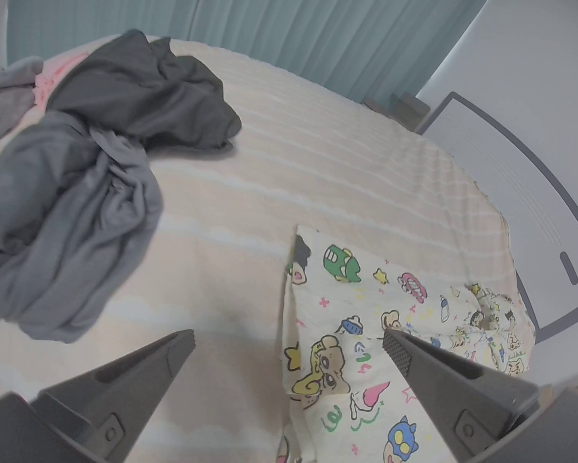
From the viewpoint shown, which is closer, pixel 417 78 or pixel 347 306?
pixel 347 306

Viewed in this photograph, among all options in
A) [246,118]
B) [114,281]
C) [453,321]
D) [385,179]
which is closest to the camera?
[114,281]

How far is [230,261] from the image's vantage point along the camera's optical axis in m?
0.165

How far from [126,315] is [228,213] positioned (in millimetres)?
126

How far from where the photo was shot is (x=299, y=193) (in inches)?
10.20

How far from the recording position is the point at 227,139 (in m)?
0.218

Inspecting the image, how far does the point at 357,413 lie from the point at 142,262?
0.199 m

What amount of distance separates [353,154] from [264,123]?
8.41 inches

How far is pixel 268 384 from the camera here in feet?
0.386

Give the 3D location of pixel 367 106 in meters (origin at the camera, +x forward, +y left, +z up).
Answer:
(1.365, -0.614, 0.982)

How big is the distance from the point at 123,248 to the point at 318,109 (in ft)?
2.104

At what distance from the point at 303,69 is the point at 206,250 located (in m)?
1.504

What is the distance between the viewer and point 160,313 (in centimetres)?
11.9

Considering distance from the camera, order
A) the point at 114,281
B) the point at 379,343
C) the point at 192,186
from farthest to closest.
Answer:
1. the point at 192,186
2. the point at 379,343
3. the point at 114,281

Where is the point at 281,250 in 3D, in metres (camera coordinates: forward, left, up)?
(0.193, 0.008, -0.018)

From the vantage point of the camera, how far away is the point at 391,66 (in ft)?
3.726

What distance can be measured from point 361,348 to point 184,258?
0.155 m

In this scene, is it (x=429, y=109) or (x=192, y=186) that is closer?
(x=192, y=186)

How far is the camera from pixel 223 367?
0.114 meters

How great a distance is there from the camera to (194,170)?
211 mm

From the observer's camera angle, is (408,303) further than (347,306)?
Yes

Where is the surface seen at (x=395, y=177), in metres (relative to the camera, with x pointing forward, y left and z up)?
(0.468, -0.270, 0.138)

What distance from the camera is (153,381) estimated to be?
0.180 feet
